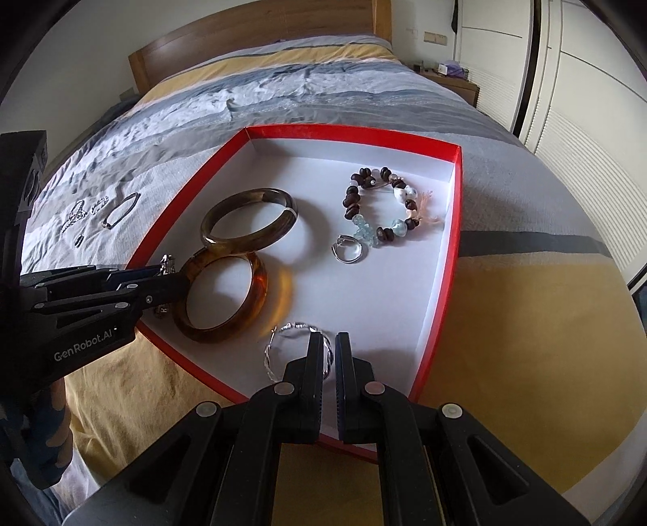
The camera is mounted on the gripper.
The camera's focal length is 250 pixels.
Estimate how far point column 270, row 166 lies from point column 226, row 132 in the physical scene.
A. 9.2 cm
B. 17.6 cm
B
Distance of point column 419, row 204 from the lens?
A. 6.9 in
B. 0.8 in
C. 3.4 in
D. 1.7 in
A
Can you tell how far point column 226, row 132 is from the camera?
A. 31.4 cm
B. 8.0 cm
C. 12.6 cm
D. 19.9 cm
A
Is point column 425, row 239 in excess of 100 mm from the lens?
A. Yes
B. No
A
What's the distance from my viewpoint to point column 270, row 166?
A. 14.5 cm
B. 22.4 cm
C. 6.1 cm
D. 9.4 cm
B
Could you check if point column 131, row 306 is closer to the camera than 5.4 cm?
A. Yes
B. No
B
